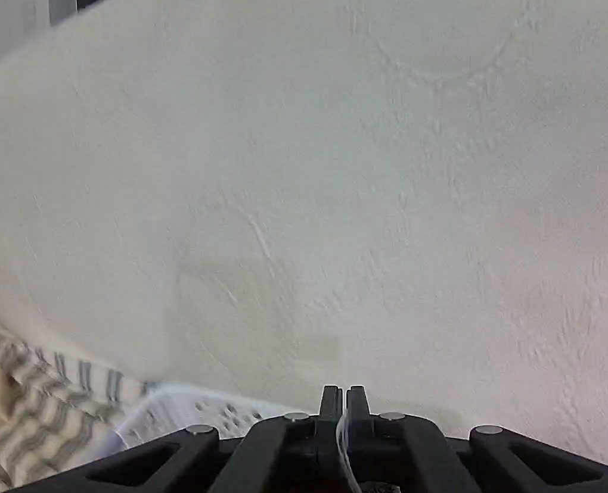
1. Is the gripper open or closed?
Closed, or very nearly so
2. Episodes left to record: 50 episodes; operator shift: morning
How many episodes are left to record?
50 episodes
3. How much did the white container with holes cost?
The photo can't show what the container cost.
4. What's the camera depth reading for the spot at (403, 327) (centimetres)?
34.0 centimeters
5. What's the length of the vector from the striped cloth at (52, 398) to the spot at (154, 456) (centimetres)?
53.2 centimeters
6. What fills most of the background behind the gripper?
A plain, pale, off-white surface
